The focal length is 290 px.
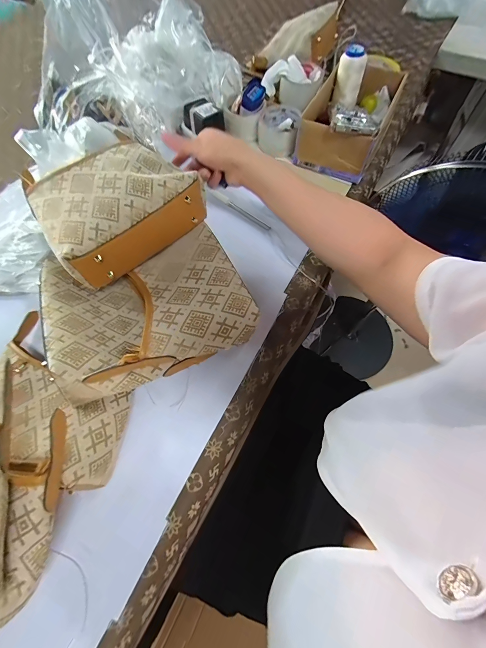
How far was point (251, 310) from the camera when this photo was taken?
0.361m

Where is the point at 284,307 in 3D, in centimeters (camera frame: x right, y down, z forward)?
(6.5, -2.5, 44.4)

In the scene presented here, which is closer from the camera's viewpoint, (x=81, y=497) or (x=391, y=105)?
(x=81, y=497)

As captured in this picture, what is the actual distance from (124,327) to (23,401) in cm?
14.3

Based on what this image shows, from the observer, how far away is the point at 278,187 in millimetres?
372

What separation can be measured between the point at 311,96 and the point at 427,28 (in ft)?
1.744

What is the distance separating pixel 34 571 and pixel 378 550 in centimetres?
30.4

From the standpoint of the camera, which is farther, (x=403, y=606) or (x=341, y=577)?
(x=341, y=577)

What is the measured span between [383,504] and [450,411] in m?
0.083

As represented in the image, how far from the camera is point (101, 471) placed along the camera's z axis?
1.051 feet

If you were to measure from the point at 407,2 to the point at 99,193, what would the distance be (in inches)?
47.80

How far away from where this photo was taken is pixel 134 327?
0.384m

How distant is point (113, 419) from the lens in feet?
1.124

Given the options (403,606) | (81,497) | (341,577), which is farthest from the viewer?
(81,497)

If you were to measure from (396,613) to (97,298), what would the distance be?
42.5 centimetres

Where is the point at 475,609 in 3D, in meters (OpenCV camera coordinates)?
(0.111, 0.136, 0.136)

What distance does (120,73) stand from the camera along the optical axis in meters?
0.528

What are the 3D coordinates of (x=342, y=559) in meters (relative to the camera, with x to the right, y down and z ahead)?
(0.073, 0.173, 0.211)

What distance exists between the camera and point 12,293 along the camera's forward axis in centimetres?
43.7

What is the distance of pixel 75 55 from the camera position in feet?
1.868

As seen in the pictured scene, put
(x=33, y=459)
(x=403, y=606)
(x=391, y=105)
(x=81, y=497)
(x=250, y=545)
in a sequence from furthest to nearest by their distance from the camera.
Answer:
(x=250, y=545)
(x=391, y=105)
(x=81, y=497)
(x=33, y=459)
(x=403, y=606)

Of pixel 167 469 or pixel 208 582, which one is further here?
pixel 208 582

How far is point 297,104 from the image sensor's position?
60.7 cm
